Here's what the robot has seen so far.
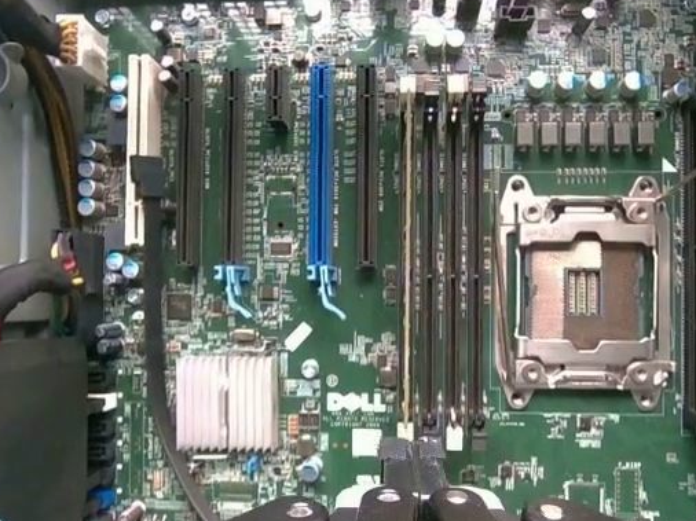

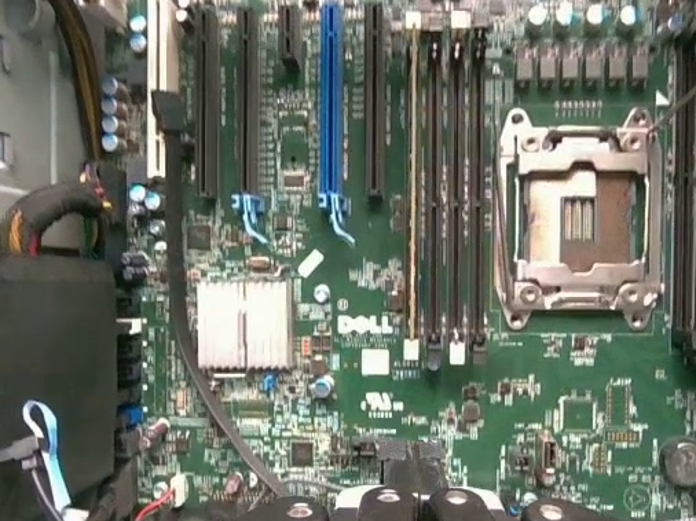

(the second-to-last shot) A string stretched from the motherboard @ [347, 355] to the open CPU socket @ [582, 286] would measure 11.0 centimetres.
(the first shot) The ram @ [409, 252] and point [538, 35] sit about 11.6 centimetres from each other.
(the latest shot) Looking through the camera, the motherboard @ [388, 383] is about 26.2 centimetres away.
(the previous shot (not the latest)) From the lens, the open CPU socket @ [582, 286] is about 23.6 centimetres away.
